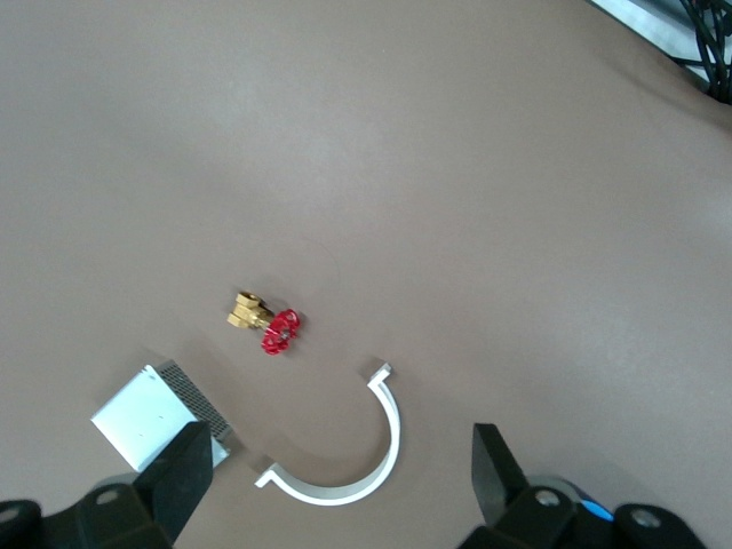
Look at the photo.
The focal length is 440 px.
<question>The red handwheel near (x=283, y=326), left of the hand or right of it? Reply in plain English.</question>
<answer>With respect to the fingers, the red handwheel near (x=283, y=326) is located on the left.</answer>
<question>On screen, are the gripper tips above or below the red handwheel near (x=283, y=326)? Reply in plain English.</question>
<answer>The gripper tips appear below the red handwheel near (x=283, y=326) in the photo.</answer>
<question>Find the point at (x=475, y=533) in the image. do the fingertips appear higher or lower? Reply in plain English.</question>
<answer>In the image, the fingertips appear higher than the point at (x=475, y=533).</answer>
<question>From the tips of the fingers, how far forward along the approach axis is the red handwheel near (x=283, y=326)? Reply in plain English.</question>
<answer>Ignoring sideways offset, the red handwheel near (x=283, y=326) is ahead of the fingertips along the approach axis by 28.5 centimetres.</answer>
